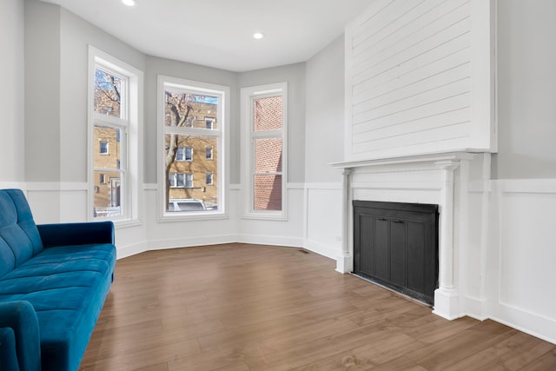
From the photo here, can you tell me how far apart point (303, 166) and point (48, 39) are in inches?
131

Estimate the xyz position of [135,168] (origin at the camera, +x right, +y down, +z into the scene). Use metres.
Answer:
(-1.99, -0.24, 4.09)

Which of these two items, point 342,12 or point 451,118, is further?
point 342,12

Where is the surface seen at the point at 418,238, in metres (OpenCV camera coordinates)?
(1.17, 0.44, 2.46)

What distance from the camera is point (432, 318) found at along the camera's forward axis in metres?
2.11

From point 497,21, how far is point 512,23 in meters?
0.10

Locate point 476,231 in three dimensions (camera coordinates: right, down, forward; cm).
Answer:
(145, 34, 214)

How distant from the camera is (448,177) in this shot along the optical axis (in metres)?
2.18

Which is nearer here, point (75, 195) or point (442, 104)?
point (442, 104)

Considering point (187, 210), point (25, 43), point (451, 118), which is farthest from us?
point (187, 210)

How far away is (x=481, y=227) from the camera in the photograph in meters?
2.11

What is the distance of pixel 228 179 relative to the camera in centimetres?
477

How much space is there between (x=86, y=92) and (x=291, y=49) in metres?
2.61

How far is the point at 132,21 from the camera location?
3359 millimetres

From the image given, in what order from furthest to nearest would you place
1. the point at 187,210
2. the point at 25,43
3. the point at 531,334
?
1. the point at 187,210
2. the point at 25,43
3. the point at 531,334

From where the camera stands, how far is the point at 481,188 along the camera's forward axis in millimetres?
2105

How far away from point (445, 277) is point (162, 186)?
12.2 feet

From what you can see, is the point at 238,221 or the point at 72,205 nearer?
the point at 72,205

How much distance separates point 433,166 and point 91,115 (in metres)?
3.65

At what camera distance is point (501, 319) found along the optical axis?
204 cm

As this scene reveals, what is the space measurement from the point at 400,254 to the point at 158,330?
2.03 meters

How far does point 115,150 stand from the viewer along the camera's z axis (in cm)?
395

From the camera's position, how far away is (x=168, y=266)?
135 inches
